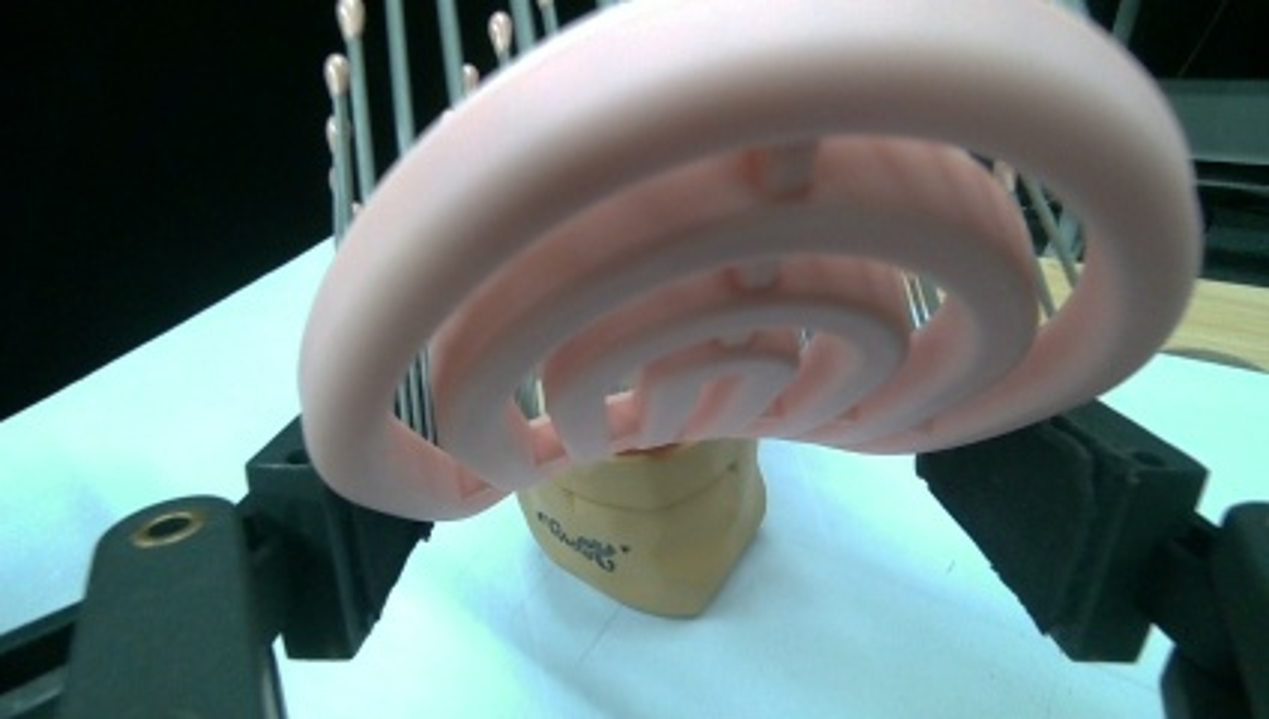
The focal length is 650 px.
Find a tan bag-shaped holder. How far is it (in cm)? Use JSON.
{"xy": [644, 519], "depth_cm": 17.7}
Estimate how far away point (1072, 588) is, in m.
0.074
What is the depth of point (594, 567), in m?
0.204
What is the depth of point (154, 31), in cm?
80.5
